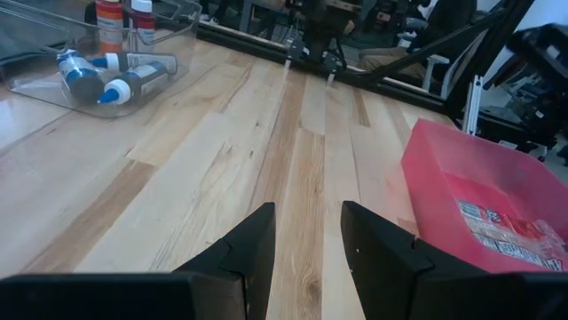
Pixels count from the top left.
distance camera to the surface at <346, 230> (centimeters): 10
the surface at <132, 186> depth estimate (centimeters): 27
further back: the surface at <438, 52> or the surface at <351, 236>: surface at <438, 52>
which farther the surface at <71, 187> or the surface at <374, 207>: surface at <374, 207>
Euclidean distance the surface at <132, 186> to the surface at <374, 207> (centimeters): 26
